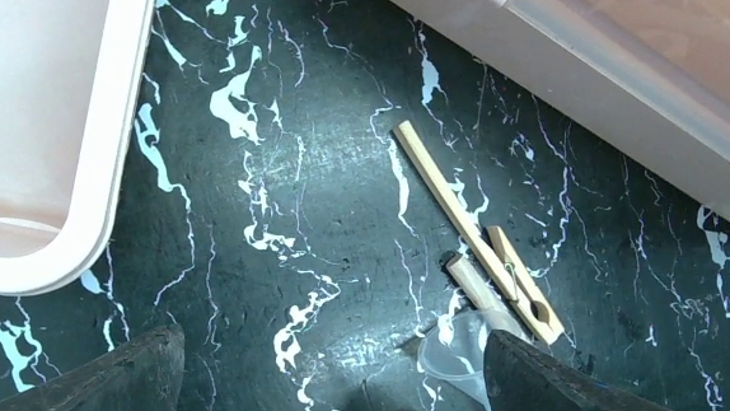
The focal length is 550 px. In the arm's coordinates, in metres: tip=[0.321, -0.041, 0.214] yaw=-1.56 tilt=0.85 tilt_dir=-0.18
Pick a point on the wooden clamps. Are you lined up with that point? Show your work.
Wooden clamps: at (491, 260)
Going straight down, the gripper lands at: (268, 284)
Offset right in the picture ≈ 0.143 m
Offset up in the picture ≈ 0.015 m
Picture right, in the arm's axes = (cos(yaw), sin(yaw)) = (cos(-1.56), sin(-1.56)) = (0.011, -1.000)
Picture up, in the arm's axes = (-sin(yaw), cos(yaw)) = (1.000, 0.011)
Move = offset right × picture right + offset up × picture up = 0.143 × (0.011, -1.000) + 0.015 × (1.000, 0.011) = (0.017, -0.143) m
New position = tip + move = (0.321, -0.041) + (0.017, -0.143) = (0.338, -0.184) m
Distance to move = √(0.017² + (-0.143)²) = 0.144 m
Lined up (within 0.02 m)? 0.144 ≥ 0.02, so no
